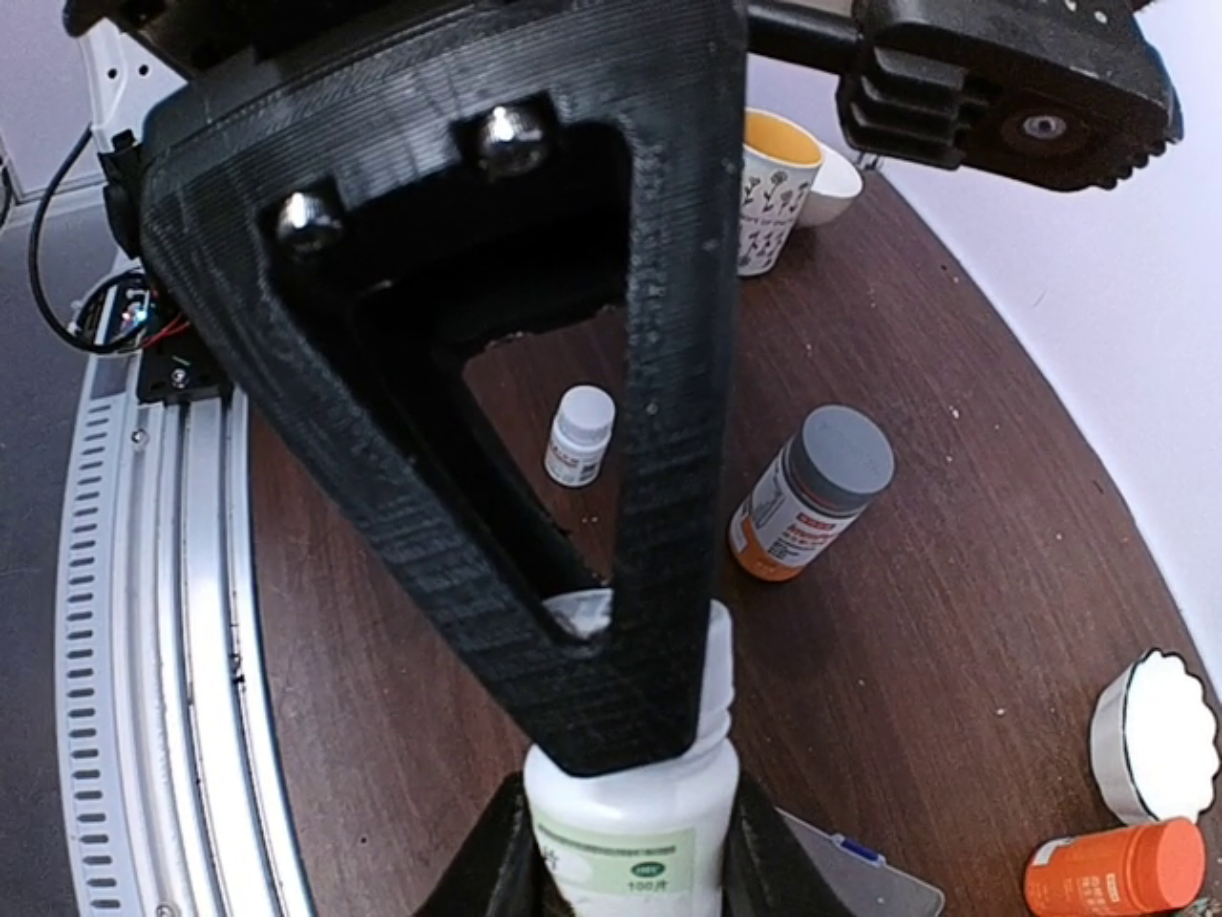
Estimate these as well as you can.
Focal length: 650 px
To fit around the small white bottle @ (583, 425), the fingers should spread 0.032 meters.
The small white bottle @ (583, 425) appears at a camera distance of 0.339 meters.
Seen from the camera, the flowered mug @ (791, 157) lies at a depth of 0.473 meters.
